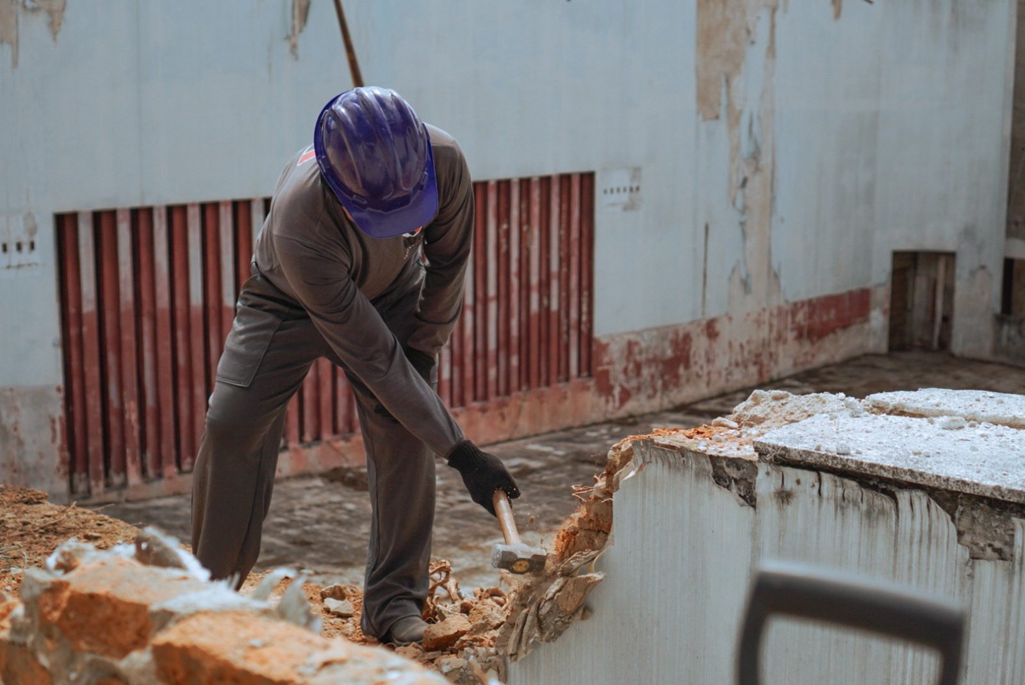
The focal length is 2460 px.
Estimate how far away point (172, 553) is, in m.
4.445
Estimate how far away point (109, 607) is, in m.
4.047
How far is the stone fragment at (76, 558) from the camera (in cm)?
435.2
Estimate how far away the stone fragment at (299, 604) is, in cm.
395.3
